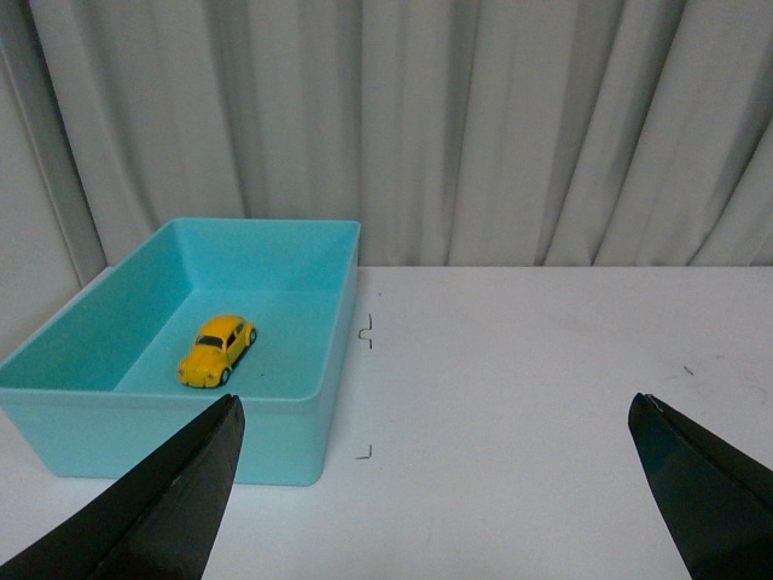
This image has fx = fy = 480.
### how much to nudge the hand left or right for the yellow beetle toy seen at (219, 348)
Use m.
left 0.169 m

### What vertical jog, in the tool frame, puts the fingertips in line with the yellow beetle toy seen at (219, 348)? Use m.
down 0.205 m

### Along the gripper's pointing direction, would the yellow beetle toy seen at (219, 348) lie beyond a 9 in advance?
yes

